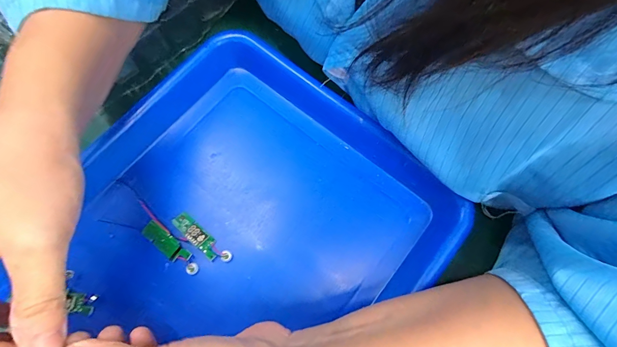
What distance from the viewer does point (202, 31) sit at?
295mm

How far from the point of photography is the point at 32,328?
0.140 metres

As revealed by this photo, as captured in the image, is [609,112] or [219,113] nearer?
[609,112]

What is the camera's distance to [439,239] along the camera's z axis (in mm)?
220

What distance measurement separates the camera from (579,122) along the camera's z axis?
13.6cm

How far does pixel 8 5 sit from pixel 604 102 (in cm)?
30.4

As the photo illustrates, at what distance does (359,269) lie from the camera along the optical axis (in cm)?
23.9

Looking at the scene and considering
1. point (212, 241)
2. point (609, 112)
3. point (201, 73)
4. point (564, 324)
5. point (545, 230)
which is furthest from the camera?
point (201, 73)

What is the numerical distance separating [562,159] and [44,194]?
0.788ft

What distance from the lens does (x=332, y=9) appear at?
19.8 cm

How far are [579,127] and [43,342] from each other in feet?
0.829

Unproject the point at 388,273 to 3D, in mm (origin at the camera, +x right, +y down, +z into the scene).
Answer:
(58, 72, 231)

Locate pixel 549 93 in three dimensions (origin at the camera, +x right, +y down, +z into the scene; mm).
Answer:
(104, -35, 138)

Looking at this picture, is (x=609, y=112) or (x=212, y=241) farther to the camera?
(x=212, y=241)

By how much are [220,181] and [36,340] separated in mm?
138

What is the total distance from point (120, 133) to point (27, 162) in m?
0.103

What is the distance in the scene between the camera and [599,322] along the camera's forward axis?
14.4 centimetres

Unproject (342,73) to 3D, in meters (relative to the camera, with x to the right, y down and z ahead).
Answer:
(0.024, -0.069, 0.219)

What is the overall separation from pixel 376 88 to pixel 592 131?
0.109 metres

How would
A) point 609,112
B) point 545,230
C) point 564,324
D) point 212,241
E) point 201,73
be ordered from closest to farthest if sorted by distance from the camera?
point 609,112
point 564,324
point 545,230
point 212,241
point 201,73

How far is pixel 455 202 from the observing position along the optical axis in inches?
8.92

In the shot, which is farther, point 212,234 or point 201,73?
point 201,73

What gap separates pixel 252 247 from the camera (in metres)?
0.243
